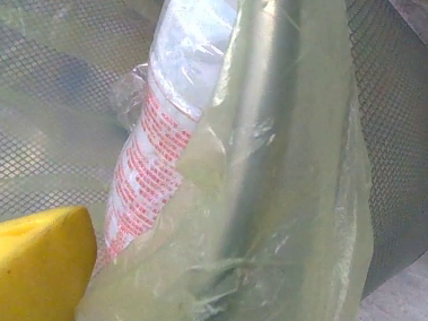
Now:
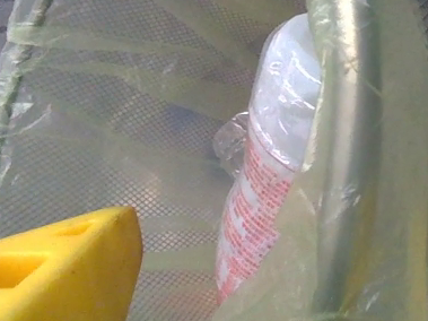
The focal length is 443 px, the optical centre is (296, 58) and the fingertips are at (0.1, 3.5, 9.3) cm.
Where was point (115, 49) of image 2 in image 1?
out of view
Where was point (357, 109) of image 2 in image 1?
[275, 43]
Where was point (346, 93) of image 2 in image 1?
[263, 25]
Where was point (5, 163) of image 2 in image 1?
out of view
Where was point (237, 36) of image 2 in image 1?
out of view
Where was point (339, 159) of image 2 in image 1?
[253, 95]
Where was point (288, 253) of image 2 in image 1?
[190, 200]
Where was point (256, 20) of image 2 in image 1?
out of view
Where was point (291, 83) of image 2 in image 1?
[199, 25]
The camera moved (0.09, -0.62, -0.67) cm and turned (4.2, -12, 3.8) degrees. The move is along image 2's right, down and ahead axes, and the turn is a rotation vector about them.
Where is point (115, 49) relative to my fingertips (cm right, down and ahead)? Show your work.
Match in image 1: out of view, so can't triangulate
Estimated depth ≈ 28.1 cm
Right of the camera = (x - centre x) * depth / focal length = (115 - 296) * 28.1 / 443 = -11.5 cm
Down from the camera = (y - centre y) * depth / focal length = (49 - 58) * 28.1 / 443 = -0.6 cm
Offset = (right, down, depth) - fingertips = (-11.5, -0.6, 28.1) - (0.1, 3.5, 9.3) = (-11.6, -4.1, 18.8) cm
Between the fingers? no
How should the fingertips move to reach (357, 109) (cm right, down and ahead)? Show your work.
Match in image 1: (275, 43)
Lens distortion: small
Without the rotation = (275, 43) rotated by (-4.2, 12, -3.8) degrees = (369, 74)
Shift in y = 74 - 109 = -35 px
Pixels from centre = 74 - 58 = 16 px
Depth = (focal length * move down - pixels from centre * move ahead) / shift = (443 * (-0.62) - 16 * (-0.67)) / (-35) = (-274.66 - (-10.72)) / (-35) = -263.94 / (-35) = 7.5 cm
Right of the camera = (x - centre x) * depth / focal length = (357 - 296) * 7.5 / 443 = 1.0 cm
Down from the camera = (y - centre y) * depth / focal length = (109 - 58) * 7.5 / 443 = 0.9 cm
Offset = (right, down, depth) - fingertips = (1.0, 0.9, 7.5) - (0.1, 3.5, 9.3) = (0.9, -2.6, -1.8) cm
Between the fingers? no
